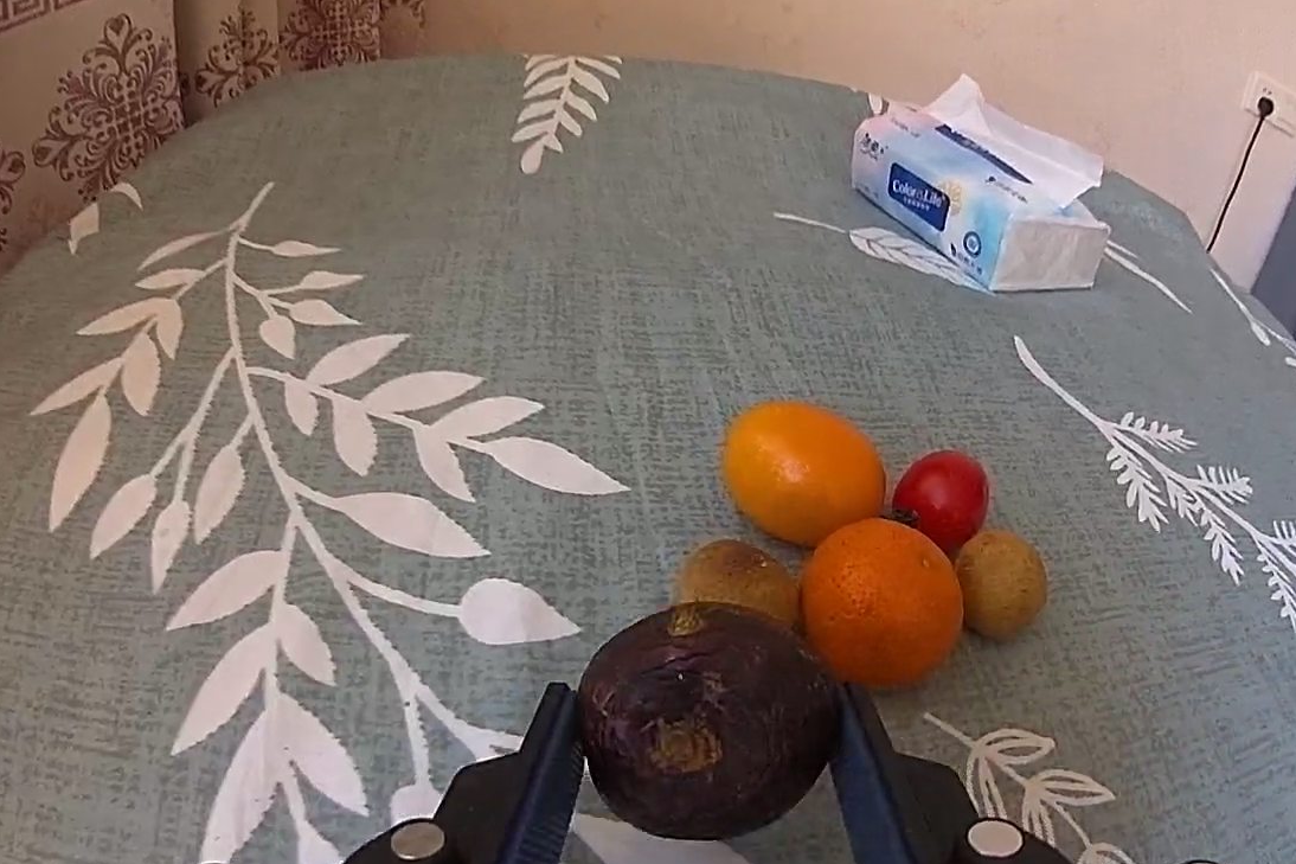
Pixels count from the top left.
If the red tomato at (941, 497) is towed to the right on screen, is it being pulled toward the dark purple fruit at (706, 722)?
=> no
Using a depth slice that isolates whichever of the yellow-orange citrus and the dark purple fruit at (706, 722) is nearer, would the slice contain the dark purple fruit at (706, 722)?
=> yes
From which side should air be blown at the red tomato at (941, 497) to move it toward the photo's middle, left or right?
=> right
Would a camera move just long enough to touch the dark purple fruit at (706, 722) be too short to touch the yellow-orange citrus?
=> yes
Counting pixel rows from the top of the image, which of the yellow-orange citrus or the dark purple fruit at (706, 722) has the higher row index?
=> the dark purple fruit
